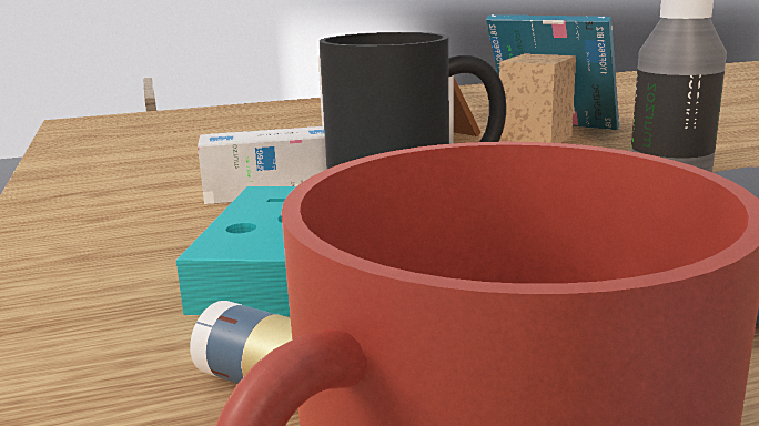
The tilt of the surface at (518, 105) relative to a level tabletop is 90 deg.
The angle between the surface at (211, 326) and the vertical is 48 deg.
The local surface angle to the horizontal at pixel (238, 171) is 90 deg.
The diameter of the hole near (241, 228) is 14 mm.
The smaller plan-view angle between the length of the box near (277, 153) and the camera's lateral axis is 10 deg.
